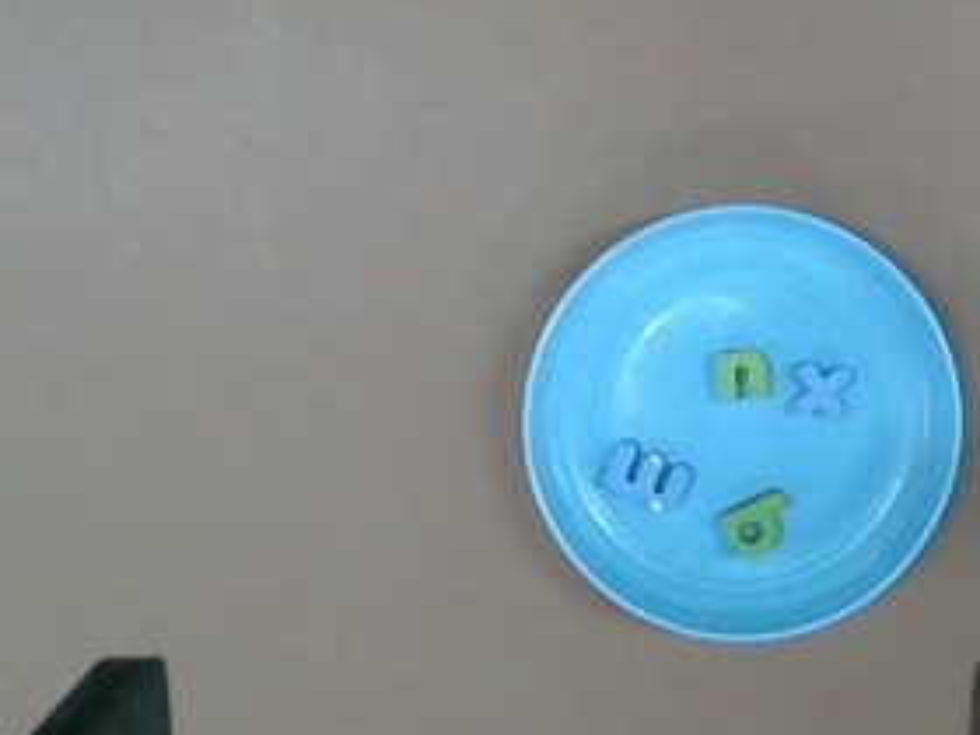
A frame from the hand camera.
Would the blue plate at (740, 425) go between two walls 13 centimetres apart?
no
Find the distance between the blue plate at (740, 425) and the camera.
63.8 centimetres
